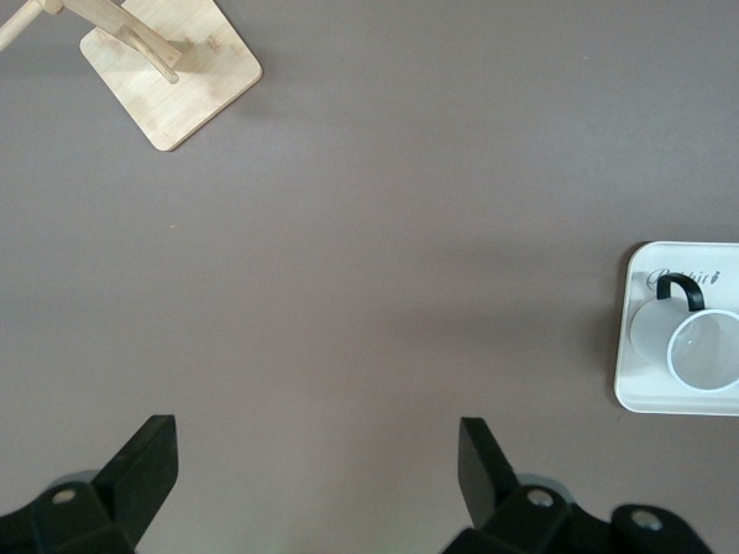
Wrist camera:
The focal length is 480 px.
In the gripper frame, what is the left/right and up/down move toward the rack near (x=169, y=72)?
Left 14.9 centimetres, then up 20.8 centimetres

Is the rack near (x=169, y=72) beyond where the jaws end up after a 10 centimetres advance along their pointing direction?
Yes

